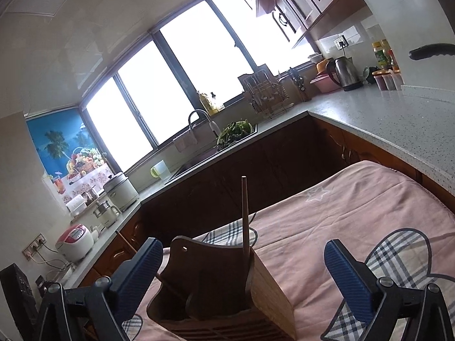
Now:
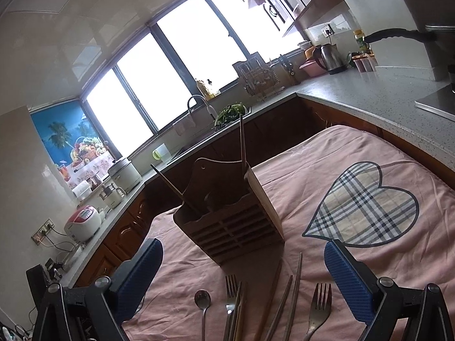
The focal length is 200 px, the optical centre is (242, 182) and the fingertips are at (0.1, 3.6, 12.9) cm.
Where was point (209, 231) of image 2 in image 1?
[195, 332]
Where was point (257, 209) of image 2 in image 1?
[260, 323]
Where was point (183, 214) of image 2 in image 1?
[160, 305]
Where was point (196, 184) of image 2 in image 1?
[180, 264]
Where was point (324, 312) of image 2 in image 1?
out of view
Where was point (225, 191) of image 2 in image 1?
[219, 279]
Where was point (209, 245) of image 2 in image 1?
[196, 340]
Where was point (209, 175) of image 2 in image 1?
[196, 255]
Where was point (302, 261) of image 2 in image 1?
out of view
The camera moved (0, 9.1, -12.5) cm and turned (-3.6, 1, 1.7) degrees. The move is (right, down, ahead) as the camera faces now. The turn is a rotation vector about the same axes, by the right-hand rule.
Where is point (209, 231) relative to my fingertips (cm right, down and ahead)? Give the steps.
Match in image 1: (195, 332)
Lens distortion: too large to triangulate
Estimated depth ≈ 32.2 cm
Right of the camera ≈ -5.5 cm
Down from the camera ≈ 8.1 cm
From the fingertips = (right, down, depth) - fingertips = (-5.5, 8.1, 32.2) - (0.1, 3.6, 12.9) = (-5.6, 4.5, 19.3) cm
Between the fingers? no
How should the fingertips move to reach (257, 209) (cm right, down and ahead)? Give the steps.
Match in image 1: (260, 323)
Lens distortion: too large to triangulate
Estimated depth ≈ 29.9 cm
Right of the camera = (x - centre x) * depth / focal length = (257 - 242) * 29.9 / 200 = 2.2 cm
Down from the camera = (y - centre y) * depth / focal length = (209 - 182) * 29.9 / 200 = 4.0 cm
From the fingertips = (right, down, depth) - fingertips = (2.2, 4.0, 29.9) - (0.1, 3.6, 12.9) = (2.1, 0.4, 17.0) cm
Between the fingers? no
